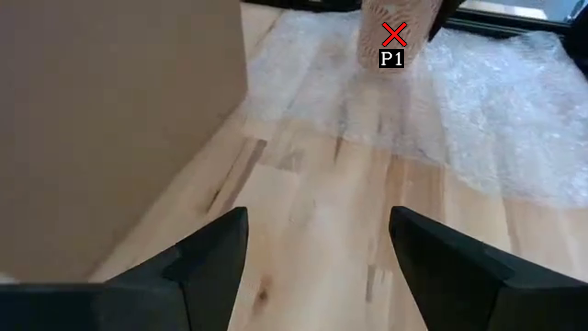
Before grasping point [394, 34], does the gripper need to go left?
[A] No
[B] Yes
[A] No

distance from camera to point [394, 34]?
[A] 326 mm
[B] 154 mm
[A] 326 mm

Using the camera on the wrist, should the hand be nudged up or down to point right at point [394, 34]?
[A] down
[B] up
[B] up

